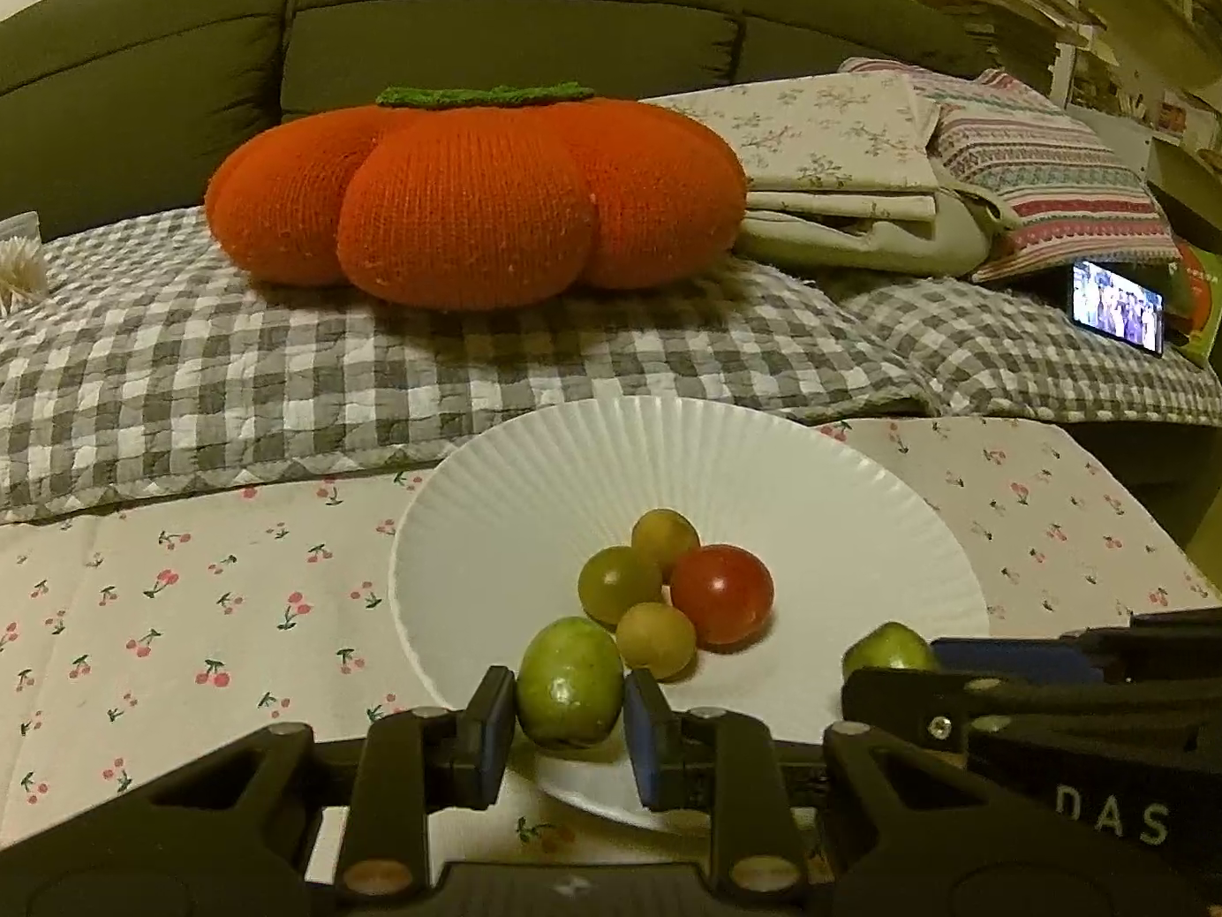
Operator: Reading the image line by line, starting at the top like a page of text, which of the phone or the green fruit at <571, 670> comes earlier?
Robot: The phone.
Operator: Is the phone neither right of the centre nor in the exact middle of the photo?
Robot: No.
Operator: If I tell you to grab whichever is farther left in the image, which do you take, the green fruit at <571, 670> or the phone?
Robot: The green fruit.
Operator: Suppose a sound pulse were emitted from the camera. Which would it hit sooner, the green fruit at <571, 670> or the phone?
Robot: The green fruit.
